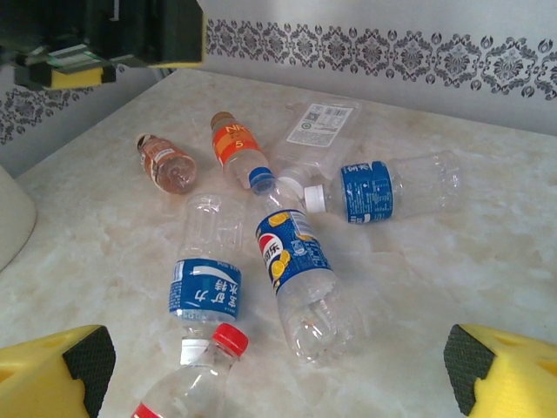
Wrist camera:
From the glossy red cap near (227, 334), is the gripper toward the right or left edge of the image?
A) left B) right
B
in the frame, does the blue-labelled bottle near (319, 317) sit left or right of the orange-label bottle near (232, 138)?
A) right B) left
A
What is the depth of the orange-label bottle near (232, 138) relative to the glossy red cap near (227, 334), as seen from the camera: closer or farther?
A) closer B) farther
B
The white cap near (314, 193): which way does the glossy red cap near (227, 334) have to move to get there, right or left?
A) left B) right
B
